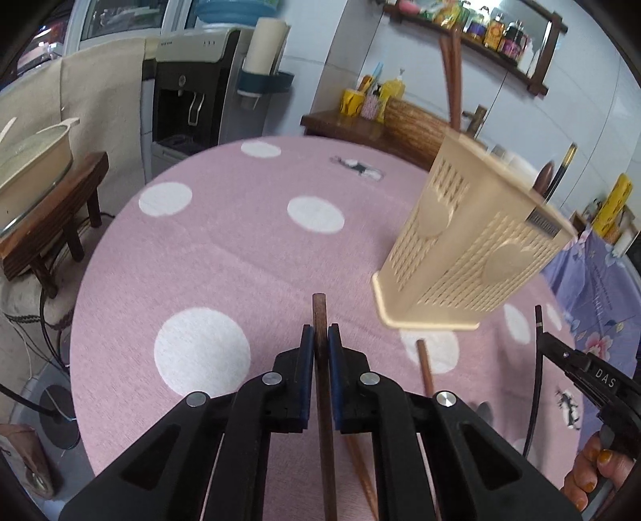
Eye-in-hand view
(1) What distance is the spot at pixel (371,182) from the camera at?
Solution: about 39.4 cm
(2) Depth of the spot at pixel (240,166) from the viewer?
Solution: about 32.1 cm
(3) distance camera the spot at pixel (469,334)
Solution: about 22.2 cm
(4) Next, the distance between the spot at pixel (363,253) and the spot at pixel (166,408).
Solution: about 22.9 cm
